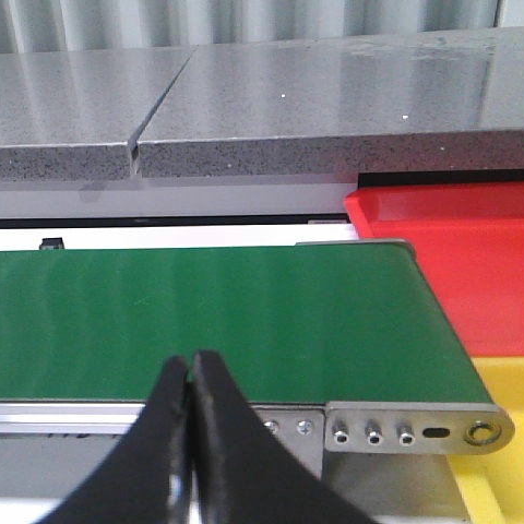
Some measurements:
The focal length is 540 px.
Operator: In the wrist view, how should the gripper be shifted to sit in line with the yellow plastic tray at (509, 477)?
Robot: 16.8 cm right, then 14.4 cm down
